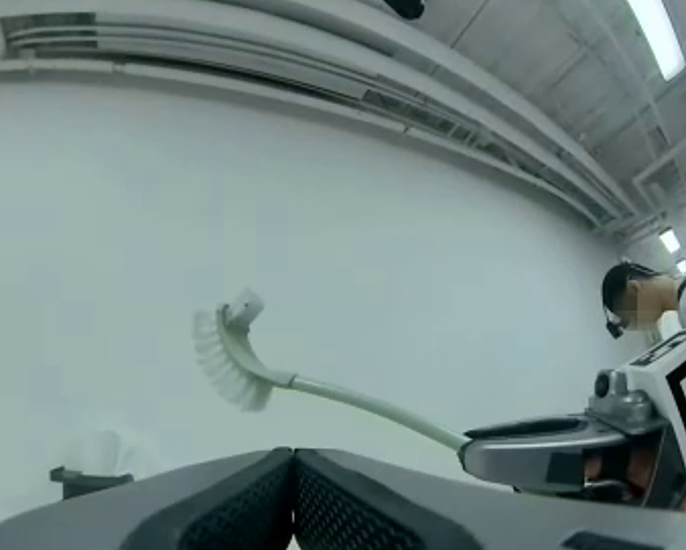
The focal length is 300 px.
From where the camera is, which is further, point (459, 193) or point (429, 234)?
point (459, 193)

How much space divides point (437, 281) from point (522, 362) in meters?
0.597

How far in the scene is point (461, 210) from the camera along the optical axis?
5.378 feet

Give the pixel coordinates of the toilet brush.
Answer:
(339, 388)

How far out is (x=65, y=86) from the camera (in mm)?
859

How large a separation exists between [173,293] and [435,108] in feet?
5.329

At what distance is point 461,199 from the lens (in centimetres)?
169.3

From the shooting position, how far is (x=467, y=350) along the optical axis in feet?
3.886

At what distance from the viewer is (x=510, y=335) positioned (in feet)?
4.495

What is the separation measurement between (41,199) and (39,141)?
296 millimetres

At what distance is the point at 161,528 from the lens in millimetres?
48

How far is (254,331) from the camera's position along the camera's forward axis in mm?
809

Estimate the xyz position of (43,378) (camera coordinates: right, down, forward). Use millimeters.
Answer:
(-701, 240, 492)

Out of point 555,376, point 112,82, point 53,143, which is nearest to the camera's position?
point 53,143

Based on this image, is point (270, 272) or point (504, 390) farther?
point (504, 390)

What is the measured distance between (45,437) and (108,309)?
1.171 feet

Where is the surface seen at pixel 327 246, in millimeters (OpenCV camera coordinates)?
(-52, -100, 1070)

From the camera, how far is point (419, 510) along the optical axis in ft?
0.213
